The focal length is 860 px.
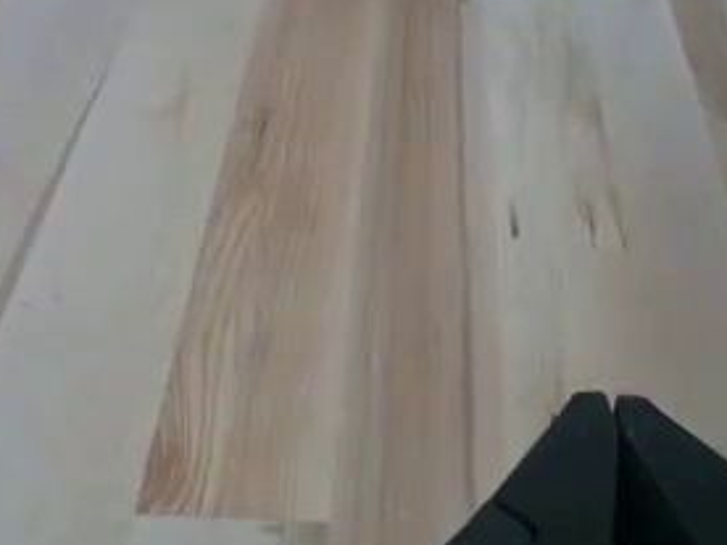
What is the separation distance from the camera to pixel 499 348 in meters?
0.24

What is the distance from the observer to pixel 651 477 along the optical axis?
0.07 m

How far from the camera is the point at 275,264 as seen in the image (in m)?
0.26

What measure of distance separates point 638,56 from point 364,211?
0.496 feet

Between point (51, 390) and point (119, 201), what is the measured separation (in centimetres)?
6.6

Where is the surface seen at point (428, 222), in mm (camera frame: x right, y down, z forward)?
(21, -16, 270)

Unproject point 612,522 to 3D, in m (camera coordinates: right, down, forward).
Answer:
(0.021, 0.021, 0.071)

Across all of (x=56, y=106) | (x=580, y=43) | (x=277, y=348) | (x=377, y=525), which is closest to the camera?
(x=377, y=525)

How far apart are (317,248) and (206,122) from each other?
0.06m

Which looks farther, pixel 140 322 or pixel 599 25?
pixel 599 25

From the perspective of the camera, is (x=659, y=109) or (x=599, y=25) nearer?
(x=659, y=109)

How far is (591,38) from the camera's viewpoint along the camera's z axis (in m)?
0.35

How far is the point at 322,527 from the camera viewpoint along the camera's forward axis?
0.664 feet

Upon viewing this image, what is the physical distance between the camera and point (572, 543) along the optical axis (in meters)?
0.06

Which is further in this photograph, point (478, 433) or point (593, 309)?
point (593, 309)

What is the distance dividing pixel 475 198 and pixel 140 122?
0.354ft

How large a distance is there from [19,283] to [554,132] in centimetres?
17.6

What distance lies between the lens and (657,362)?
0.786ft

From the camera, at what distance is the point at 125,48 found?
1.034 feet

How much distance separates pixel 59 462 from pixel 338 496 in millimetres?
63

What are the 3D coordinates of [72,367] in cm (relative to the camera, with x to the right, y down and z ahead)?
(-6.9, 2.3, 22.8)

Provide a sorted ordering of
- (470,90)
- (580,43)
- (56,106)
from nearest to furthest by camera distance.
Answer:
1. (56,106)
2. (470,90)
3. (580,43)

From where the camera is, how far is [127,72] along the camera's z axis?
1.006ft
